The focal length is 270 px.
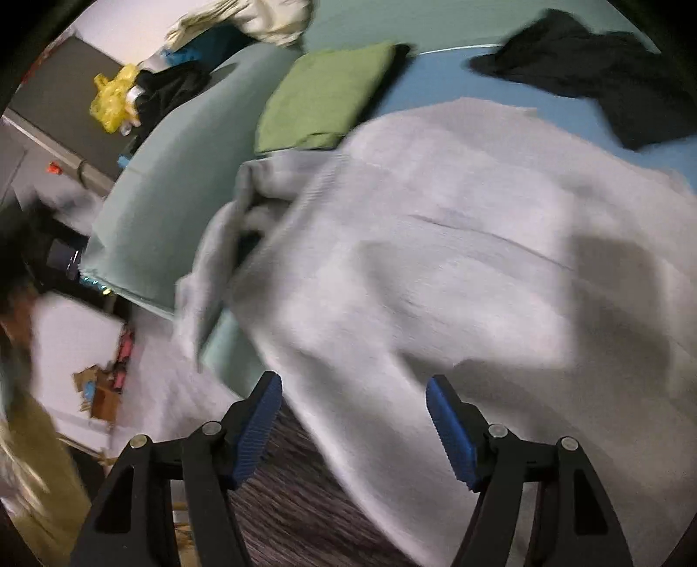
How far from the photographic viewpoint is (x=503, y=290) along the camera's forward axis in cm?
14.0

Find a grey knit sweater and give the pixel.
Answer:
(458, 261)

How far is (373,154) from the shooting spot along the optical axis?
0.225m

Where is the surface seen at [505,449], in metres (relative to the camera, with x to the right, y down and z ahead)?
(0.047, 0.044, 0.063)

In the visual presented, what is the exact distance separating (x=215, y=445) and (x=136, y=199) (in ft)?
1.590

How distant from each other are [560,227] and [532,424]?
0.396 feet

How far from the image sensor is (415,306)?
170mm

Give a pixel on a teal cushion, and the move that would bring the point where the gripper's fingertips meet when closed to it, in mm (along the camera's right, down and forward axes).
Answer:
[174,165], offset (-320, -286, 236)

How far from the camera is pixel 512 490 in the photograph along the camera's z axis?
0.048m

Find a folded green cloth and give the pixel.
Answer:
(327, 100)

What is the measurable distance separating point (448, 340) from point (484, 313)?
0.089 feet

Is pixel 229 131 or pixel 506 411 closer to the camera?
pixel 506 411

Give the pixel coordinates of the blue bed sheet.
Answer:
(435, 83)

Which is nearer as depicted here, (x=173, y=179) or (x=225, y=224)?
(x=225, y=224)

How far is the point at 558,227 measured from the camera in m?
0.131

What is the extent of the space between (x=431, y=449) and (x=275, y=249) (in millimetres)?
205

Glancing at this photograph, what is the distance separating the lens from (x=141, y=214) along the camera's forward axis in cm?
34.7

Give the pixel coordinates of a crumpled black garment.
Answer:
(587, 65)

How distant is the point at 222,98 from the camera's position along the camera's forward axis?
1.247 ft

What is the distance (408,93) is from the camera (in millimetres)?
291

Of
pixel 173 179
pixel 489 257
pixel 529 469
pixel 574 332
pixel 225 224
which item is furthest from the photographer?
pixel 173 179

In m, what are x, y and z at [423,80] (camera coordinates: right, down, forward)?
(0.109, -0.331, 0.287)

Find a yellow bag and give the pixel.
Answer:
(111, 102)
